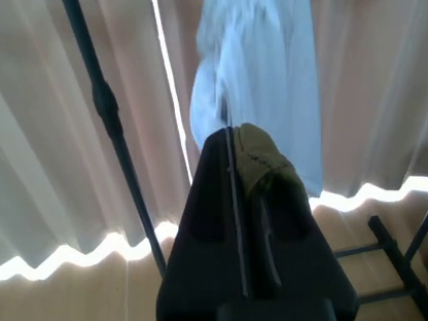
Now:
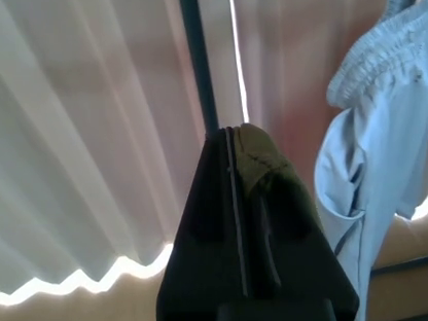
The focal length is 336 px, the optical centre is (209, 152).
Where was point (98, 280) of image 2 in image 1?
[36, 267]
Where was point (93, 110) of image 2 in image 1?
[18, 79]
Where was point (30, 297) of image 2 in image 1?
out of view
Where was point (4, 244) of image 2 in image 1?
out of view
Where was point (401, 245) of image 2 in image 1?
[335, 238]
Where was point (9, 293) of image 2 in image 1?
out of view
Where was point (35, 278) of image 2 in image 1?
out of view
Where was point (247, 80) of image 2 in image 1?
[168, 60]
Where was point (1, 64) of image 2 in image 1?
out of view
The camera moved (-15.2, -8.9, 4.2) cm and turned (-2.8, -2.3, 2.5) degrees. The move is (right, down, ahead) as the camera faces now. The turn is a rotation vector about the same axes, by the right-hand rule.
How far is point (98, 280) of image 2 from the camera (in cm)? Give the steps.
In image 1: (36, 267)
Lens distortion: small
Without the rotation = (36, 267) rotated by (2.8, 2.3, -2.5) degrees = (60, 254)
Disparity in x = 60 − 98 = -38 px
Pixels from centre = 60 − 209 = -149 px
Depth = (focal length × move right − pixels from centre × move ahead) ÷ disparity = (336 × (-15.2) − (-149) × 4.2) ÷ (-38) = (-5107.2 − (-625.8)) ÷ (-38) = -4481.4 ÷ (-38) = 117.9 cm
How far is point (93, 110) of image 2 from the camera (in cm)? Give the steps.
In image 1: (18, 79)
Lens distortion: small
Without the rotation = (18, 79) rotated by (2.8, 2.3, -2.5) degrees = (30, 71)
Disparity in x = 30 − 93 = -63 px
Pixels from centre = 30 − 209 = -179 px
Depth = (focal length × move right − pixels from centre × move ahead) ÷ disparity = (336 × (-15.2) − (-179) × 4.2) ÷ (-63) = (-5107.2 − (-751.8)) ÷ (-63) = -4355.4 ÷ (-63) = 69.1 cm
